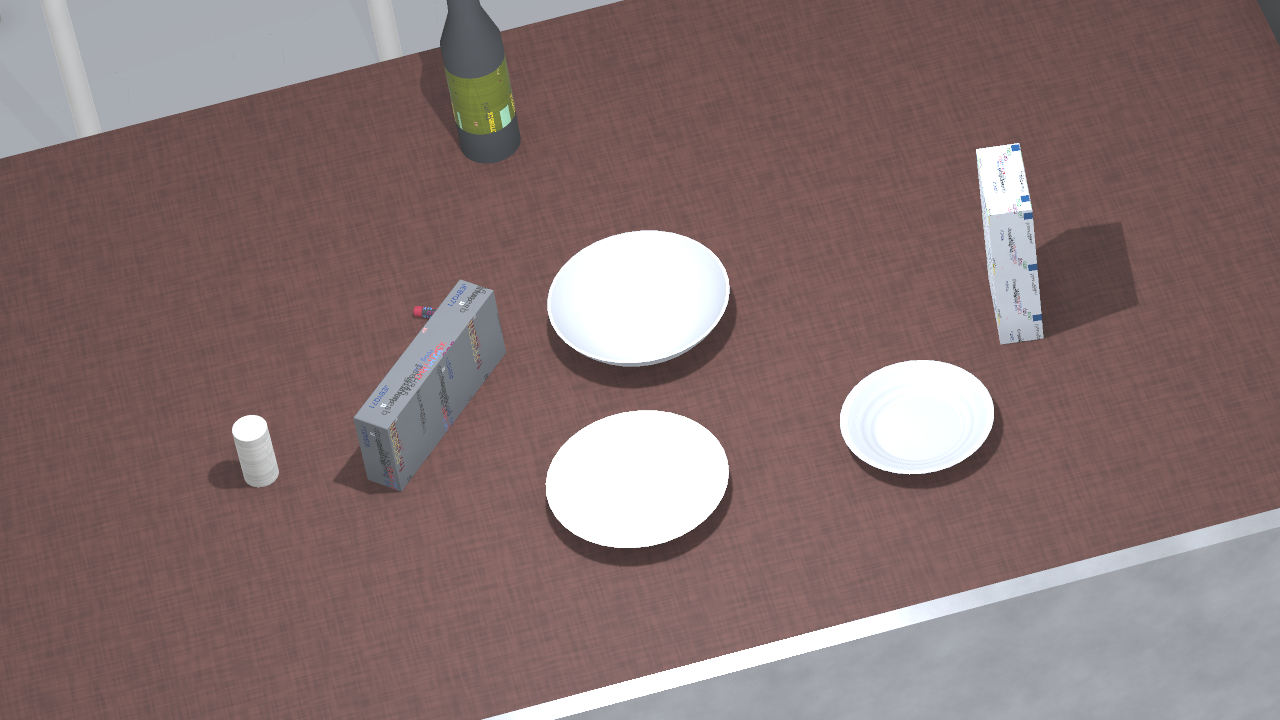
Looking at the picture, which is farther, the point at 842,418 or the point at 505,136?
the point at 505,136

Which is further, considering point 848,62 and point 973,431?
point 848,62

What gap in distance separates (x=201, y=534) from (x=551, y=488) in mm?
329

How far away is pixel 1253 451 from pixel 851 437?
0.365 metres

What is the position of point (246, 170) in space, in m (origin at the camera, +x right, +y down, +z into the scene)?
(-0.389, -0.187, 4.918)

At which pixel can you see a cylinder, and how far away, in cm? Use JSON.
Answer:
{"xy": [255, 451], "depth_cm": 458.8}

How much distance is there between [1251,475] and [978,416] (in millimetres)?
257

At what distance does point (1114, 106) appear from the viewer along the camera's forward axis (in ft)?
15.861

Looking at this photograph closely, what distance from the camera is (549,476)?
455.9 centimetres

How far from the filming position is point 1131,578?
420.5 centimetres

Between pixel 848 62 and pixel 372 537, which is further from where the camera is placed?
pixel 848 62

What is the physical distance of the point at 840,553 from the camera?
4483 millimetres

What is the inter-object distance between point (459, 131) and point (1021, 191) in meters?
0.632

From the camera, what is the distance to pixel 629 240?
4738mm

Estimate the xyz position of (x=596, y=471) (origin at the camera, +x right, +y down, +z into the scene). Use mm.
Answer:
(-40, 103, 4580)

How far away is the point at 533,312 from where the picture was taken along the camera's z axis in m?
4.737

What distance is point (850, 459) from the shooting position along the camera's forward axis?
179.50 inches

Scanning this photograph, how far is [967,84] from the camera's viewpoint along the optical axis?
16.010ft
